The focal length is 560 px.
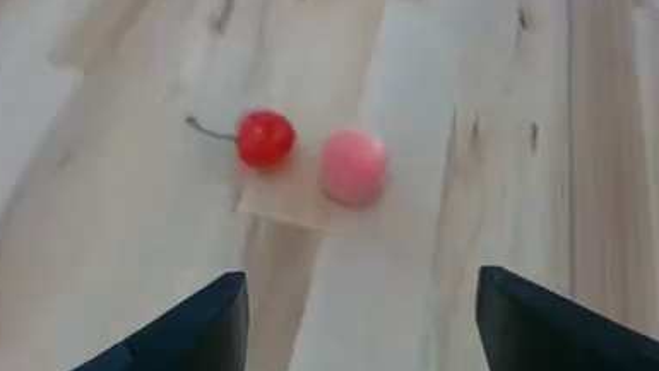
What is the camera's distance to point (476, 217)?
0.760 ft

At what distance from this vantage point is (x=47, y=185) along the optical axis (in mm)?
230

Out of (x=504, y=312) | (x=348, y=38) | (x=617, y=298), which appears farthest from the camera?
(x=348, y=38)

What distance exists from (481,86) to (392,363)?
0.470 ft

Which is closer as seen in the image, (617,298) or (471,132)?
(617,298)

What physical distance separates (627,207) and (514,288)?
6.74 inches

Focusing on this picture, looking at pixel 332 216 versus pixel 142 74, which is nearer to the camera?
pixel 332 216

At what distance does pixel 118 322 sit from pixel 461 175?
0.152 m

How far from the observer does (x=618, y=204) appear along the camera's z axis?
0.239 meters

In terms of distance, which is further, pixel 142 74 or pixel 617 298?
pixel 142 74

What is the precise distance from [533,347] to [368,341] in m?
0.123

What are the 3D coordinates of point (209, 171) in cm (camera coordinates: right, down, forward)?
(-5.2, -0.6, 23.8)

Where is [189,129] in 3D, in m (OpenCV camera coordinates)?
(-0.064, -0.025, 0.250)

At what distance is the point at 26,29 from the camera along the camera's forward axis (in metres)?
0.279

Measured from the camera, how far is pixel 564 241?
22.8 cm

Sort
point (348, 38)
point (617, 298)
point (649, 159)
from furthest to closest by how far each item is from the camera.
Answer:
point (348, 38), point (649, 159), point (617, 298)

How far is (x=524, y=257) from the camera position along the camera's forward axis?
0.732 ft

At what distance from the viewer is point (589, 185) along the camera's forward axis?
0.800 feet

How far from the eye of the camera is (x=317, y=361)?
7.73 inches

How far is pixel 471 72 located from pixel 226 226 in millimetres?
143

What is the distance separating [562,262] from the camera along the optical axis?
0.731 ft

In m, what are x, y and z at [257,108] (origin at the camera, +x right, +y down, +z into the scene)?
(-0.034, -0.036, 0.258)

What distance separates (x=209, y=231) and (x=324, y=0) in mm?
149
